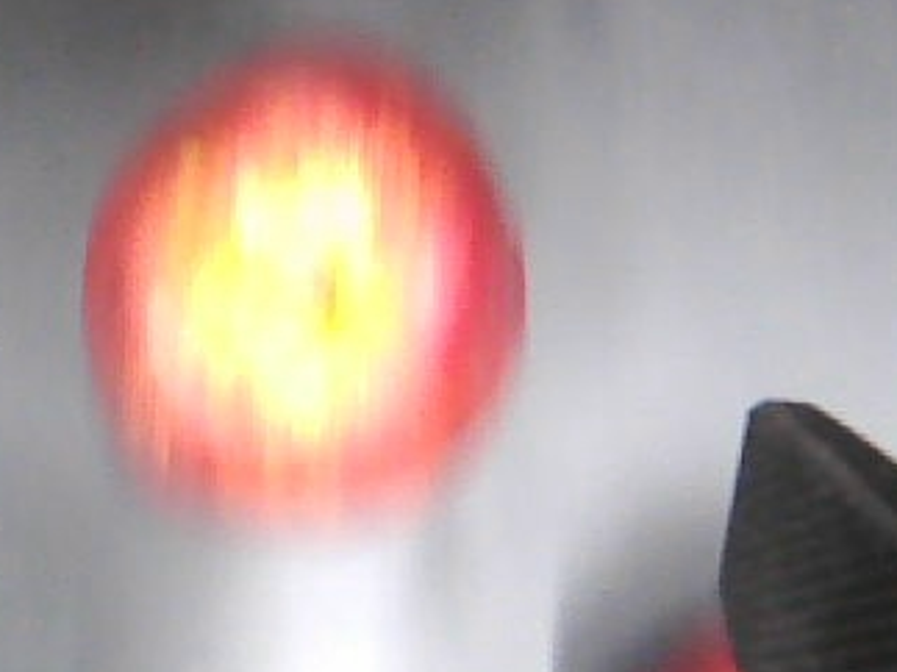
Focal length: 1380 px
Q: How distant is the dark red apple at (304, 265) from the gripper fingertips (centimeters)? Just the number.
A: 7.6
